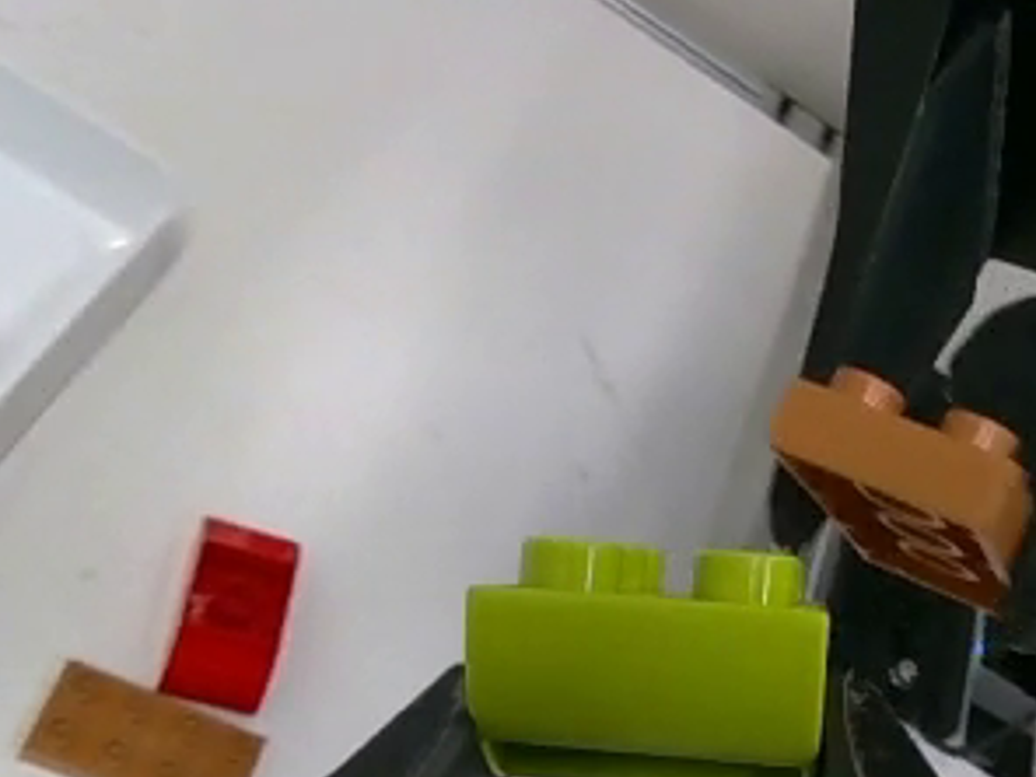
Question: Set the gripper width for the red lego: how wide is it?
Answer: 3.0 cm

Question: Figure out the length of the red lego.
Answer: 5.7 cm

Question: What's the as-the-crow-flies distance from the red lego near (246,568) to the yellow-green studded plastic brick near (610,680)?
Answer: 34.6 cm

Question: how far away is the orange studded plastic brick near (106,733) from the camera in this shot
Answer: 40.5 cm

